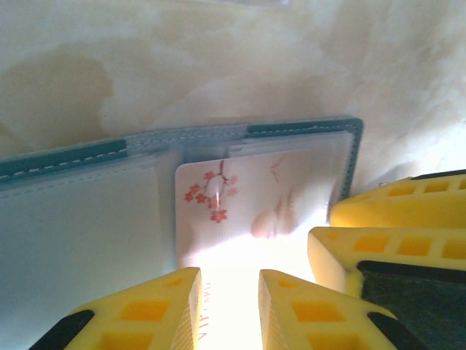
jaw tips to the white credit card at (247,205) forward along the tool axis (meters) = 0.03
Image vertical correction to aim the jaws at the white credit card at (247,205) = up
